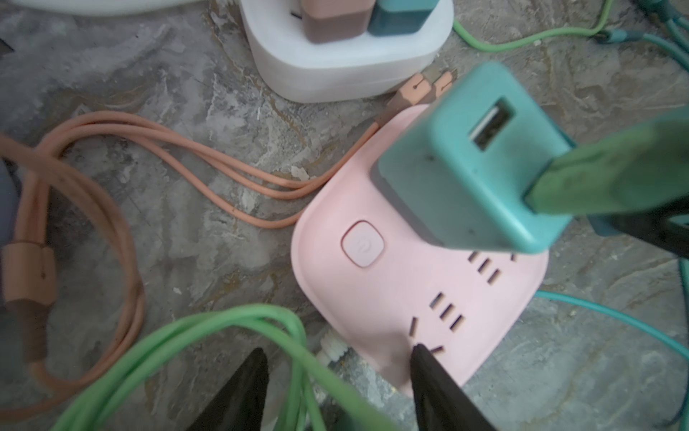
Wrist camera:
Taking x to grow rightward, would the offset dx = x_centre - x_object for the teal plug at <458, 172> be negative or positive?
negative
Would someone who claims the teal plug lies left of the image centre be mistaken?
yes
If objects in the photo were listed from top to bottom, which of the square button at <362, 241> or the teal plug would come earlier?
the teal plug
